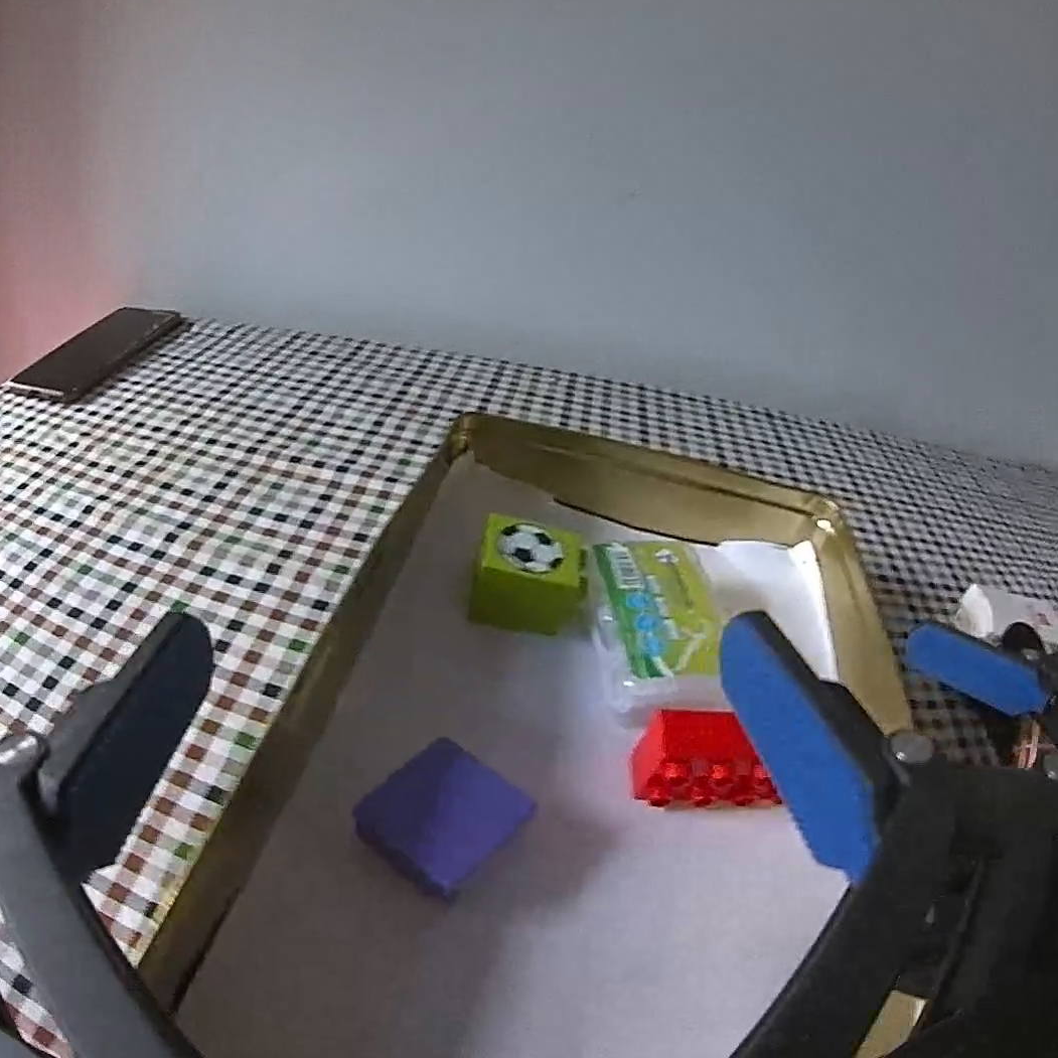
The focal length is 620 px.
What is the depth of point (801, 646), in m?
0.232
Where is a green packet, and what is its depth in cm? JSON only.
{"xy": [657, 591], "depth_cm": 22.5}
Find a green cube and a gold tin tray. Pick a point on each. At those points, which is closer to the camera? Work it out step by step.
Green cube: pixel (529, 582), depth ≈ 22.0 cm
Gold tin tray: pixel (657, 491), depth ≈ 28.8 cm
Comparison: 22.0 < 28.8
Answer: green cube
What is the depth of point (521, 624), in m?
0.231
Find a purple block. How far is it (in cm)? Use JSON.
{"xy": [444, 809], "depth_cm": 15.0}
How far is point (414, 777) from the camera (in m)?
0.158
